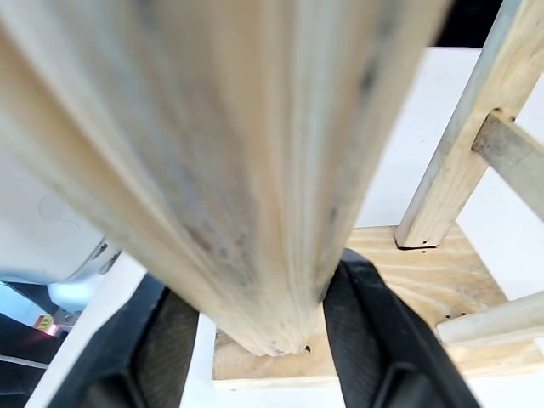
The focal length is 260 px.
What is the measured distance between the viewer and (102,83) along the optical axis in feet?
0.135

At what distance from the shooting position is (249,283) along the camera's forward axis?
0.065 meters

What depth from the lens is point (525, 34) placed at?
103 mm

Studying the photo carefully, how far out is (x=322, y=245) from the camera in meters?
0.061

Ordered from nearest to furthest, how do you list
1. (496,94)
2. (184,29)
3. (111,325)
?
(184,29) < (111,325) < (496,94)

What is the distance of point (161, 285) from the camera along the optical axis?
6.7 centimetres

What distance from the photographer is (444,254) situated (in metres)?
0.195

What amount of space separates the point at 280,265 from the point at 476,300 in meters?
0.180

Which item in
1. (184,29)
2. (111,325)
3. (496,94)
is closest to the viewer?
(184,29)

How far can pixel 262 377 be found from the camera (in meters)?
0.144

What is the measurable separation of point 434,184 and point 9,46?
0.185 metres

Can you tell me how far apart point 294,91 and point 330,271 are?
4.7 cm

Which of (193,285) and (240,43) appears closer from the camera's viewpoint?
(240,43)

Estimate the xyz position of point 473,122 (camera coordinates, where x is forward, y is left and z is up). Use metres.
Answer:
(0.131, -0.105, 0.052)

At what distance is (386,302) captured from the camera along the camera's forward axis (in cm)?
6.3

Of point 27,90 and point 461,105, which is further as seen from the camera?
point 461,105

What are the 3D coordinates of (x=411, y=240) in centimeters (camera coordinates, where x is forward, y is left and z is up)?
(19.2, -10.6, -1.2)

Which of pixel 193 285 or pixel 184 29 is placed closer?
pixel 184 29

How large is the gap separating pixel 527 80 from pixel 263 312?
0.156 meters

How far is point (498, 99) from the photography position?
12.3 cm

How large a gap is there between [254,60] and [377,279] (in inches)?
2.27

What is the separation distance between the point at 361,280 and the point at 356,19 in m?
0.055

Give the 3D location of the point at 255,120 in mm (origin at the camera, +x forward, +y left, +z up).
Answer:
(45, 2, 18)
